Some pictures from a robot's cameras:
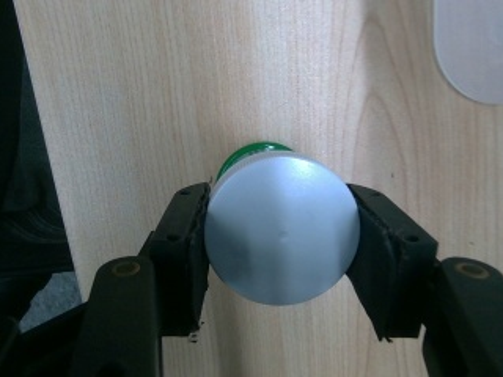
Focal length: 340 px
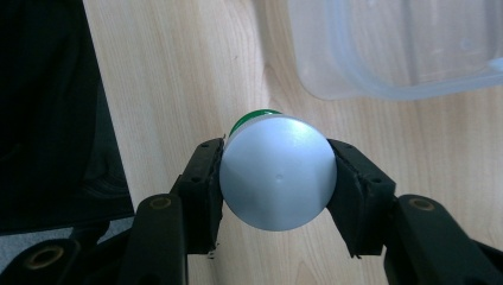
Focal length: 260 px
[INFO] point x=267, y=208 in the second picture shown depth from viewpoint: 0.09 m
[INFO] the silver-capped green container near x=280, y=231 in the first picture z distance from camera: 0.08 m
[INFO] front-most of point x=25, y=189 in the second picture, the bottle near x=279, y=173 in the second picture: the bottle near x=279, y=173 in the second picture
